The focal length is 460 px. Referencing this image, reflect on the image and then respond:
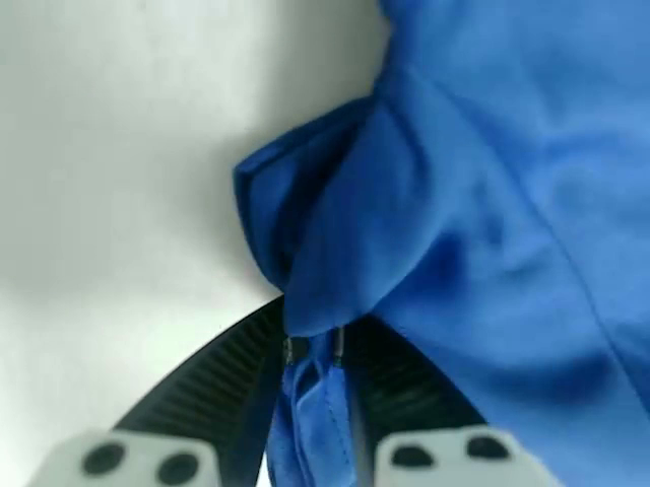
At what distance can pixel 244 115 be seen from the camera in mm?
103

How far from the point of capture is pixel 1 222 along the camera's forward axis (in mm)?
114

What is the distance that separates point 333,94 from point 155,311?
0.075m

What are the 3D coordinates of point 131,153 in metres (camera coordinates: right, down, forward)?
(-0.047, -0.021, 0.107)

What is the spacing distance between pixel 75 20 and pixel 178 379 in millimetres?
76

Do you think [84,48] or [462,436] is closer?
[462,436]

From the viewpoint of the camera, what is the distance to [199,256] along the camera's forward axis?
0.389ft

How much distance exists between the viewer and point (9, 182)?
0.109 metres

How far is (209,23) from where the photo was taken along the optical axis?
0.308 feet

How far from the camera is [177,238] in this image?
4.57 inches

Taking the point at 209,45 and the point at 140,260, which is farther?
the point at 140,260

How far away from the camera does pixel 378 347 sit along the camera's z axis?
10.7 centimetres

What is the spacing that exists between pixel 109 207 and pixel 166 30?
44 millimetres

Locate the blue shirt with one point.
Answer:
[489,202]

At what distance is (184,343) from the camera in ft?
0.428

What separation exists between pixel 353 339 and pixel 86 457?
0.060 metres

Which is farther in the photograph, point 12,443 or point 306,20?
point 12,443

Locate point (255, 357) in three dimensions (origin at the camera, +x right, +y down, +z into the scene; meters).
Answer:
(-0.018, 0.025, 0.101)
